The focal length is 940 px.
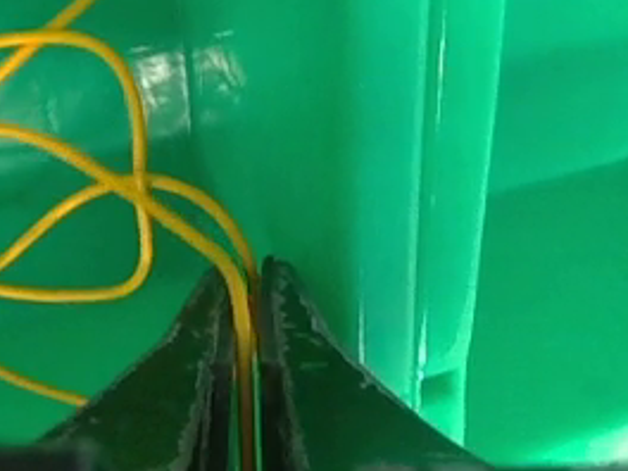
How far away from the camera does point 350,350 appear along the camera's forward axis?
13.5cm

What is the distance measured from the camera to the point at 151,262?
20.6cm

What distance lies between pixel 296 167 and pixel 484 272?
87 millimetres

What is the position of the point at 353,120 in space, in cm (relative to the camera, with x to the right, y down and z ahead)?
(0.5, -1.4, 11.5)

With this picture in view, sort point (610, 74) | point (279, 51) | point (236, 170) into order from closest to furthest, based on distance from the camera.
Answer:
point (279, 51) < point (236, 170) < point (610, 74)

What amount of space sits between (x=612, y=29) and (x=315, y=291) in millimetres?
125

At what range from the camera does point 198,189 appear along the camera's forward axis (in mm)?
191

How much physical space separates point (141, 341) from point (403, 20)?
0.11 metres

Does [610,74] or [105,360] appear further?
[610,74]

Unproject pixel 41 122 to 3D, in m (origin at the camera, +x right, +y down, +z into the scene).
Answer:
(-0.053, -0.022, 0.178)

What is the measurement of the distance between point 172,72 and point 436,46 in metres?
0.08

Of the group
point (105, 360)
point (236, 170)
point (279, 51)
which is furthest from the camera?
point (105, 360)

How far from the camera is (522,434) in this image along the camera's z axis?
0.559ft

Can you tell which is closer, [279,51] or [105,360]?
[279,51]

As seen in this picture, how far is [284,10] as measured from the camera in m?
0.13

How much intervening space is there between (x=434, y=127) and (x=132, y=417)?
0.05m

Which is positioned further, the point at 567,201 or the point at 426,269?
the point at 567,201

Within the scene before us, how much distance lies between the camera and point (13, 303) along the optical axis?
19.9cm

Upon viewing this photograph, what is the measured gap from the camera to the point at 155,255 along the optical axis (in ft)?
0.68

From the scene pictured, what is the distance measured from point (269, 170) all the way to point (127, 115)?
0.162 ft

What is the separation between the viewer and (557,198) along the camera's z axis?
233 mm

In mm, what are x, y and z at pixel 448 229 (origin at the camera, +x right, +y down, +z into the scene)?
(18, -1, 129)

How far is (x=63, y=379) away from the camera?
189mm
